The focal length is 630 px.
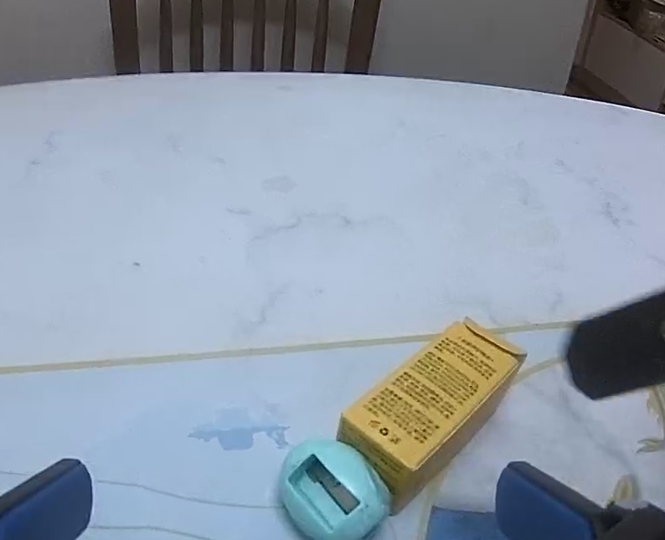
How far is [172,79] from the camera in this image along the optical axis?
0.472 metres

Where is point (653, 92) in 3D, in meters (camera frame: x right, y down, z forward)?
(1.461, -0.829, 2.501)

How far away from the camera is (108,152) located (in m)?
0.378

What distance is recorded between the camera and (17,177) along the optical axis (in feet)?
1.140

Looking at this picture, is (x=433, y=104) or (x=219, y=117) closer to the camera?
(x=219, y=117)

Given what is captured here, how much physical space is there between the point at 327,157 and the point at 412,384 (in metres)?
0.216

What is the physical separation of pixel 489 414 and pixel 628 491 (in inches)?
2.72

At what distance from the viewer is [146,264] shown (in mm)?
296

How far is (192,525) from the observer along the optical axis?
0.194 meters

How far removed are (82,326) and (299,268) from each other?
108 millimetres

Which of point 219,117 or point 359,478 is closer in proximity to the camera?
point 359,478

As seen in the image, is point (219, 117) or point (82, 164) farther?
point (219, 117)

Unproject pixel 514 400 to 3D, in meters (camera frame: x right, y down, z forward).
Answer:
(0.078, 0.055, 0.256)

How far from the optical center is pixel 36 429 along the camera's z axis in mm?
214

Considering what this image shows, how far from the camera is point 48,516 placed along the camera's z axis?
0.110 m

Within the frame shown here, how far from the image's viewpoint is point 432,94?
50.6 centimetres

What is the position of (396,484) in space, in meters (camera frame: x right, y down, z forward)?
(0.021, 0.070, 0.195)

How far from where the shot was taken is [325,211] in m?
0.349

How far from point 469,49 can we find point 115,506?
49.13 inches

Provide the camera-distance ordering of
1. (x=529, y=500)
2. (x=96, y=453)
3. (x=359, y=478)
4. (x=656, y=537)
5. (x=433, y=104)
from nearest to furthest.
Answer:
(x=656, y=537), (x=529, y=500), (x=359, y=478), (x=96, y=453), (x=433, y=104)

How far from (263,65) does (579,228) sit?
819 millimetres

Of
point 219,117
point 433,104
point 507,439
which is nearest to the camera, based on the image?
point 507,439

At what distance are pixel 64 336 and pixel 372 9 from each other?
90.1cm
